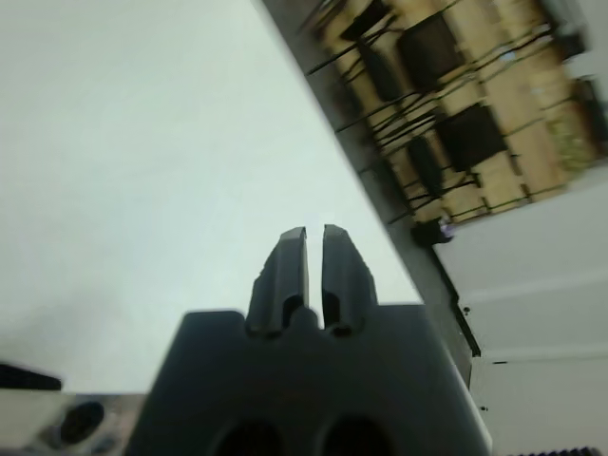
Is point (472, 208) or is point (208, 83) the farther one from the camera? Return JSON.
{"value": "point (472, 208)"}
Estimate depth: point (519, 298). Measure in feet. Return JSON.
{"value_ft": 8}
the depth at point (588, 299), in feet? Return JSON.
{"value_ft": 7}
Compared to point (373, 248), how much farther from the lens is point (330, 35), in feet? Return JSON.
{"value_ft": 6}
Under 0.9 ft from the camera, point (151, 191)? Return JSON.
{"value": true}
